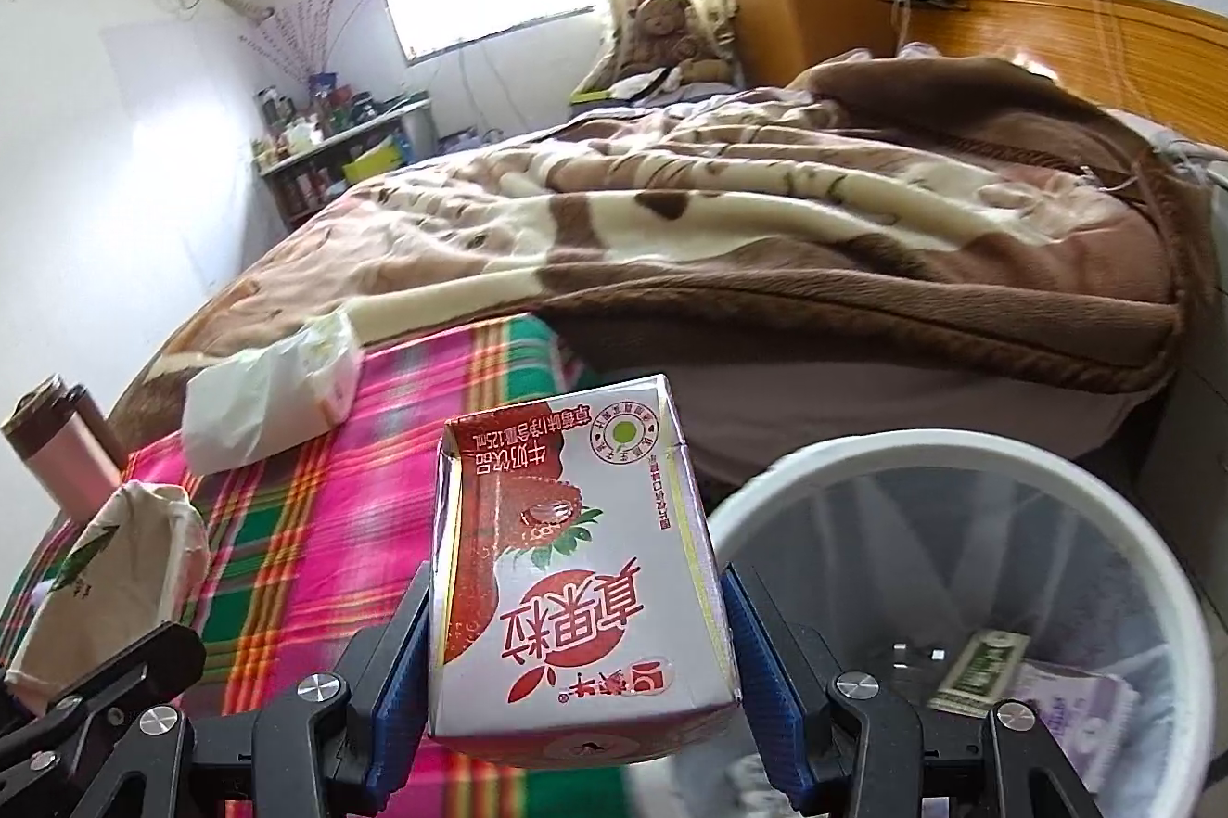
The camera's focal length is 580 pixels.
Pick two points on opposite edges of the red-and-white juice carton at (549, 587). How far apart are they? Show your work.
Actual size ≈ 4.9 cm
Endpoints: (432, 612), (711, 555)
Size in pixels = sqrt((711 - 432)^2 + (612 - 555)^2) = 285 px
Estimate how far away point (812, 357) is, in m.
0.461
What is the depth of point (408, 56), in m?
2.120
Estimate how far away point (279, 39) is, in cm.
193.5
